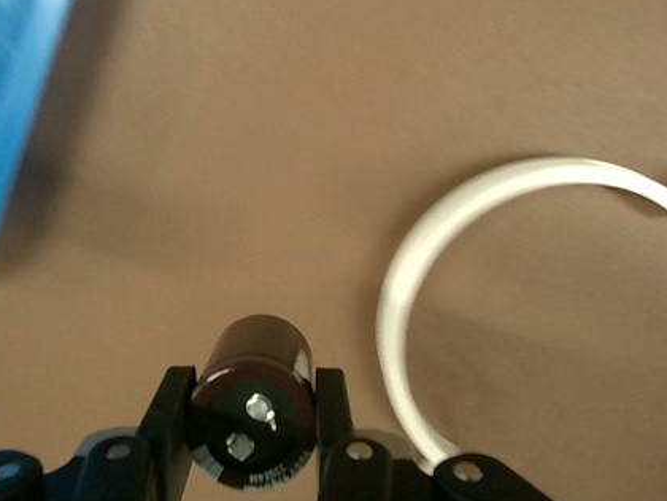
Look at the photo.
<question>Edge to edge, how wide is the capacitor located at (250, 431)? Roughly is fine. Reply in plain English.</question>
<answer>That'd be about 3 cm.</answer>
<question>Need depth of the capacitor located at (250, 431) from the camera. Roughly is fine. Reply in plain English.</question>
<answer>Looks like 14 cm.</answer>
